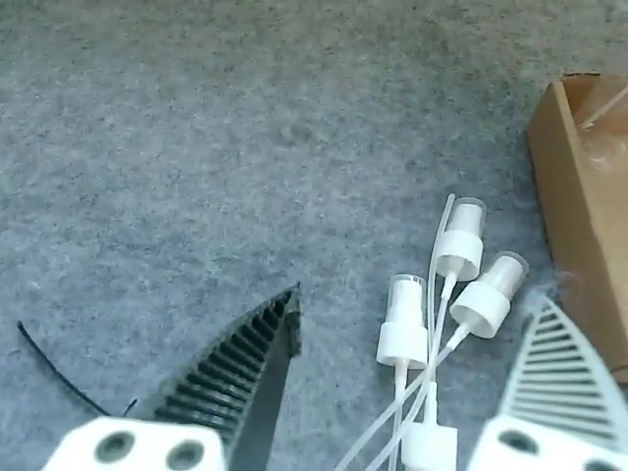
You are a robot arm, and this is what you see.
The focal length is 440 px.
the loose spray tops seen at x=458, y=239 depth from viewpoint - 8.6 inches.
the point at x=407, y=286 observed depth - 8.4 inches.
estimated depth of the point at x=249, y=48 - 12.0 inches.
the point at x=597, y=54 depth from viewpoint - 12.0 inches.
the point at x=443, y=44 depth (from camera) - 12.1 inches.
